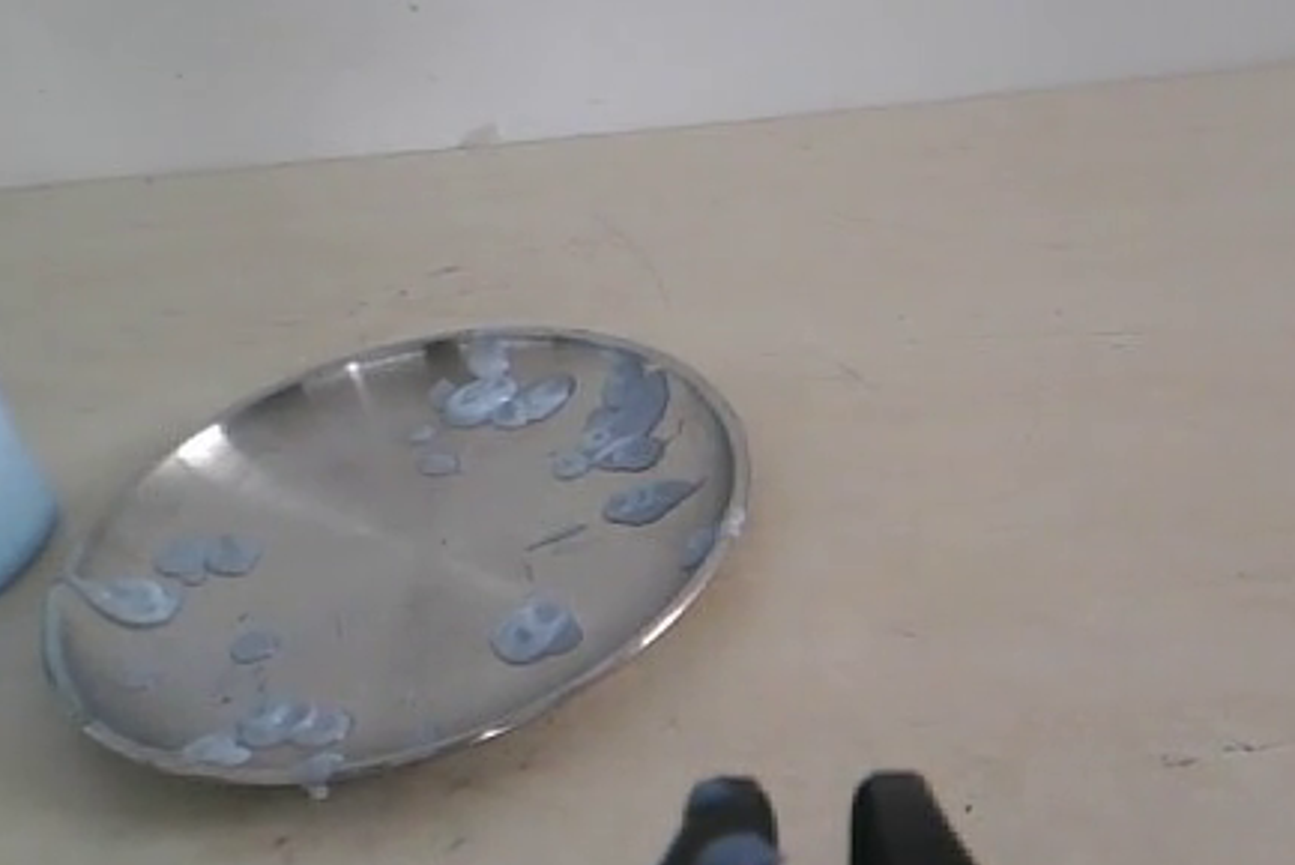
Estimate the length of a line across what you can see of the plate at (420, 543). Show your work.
Actual span ≈ 18.7 cm
Edges: (45, 665), (744, 446)
Span in the image = √((744 − 45)² + (665 − 446)²) = 733 px
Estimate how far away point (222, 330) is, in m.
0.562
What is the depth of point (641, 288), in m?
0.543
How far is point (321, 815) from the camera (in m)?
0.343
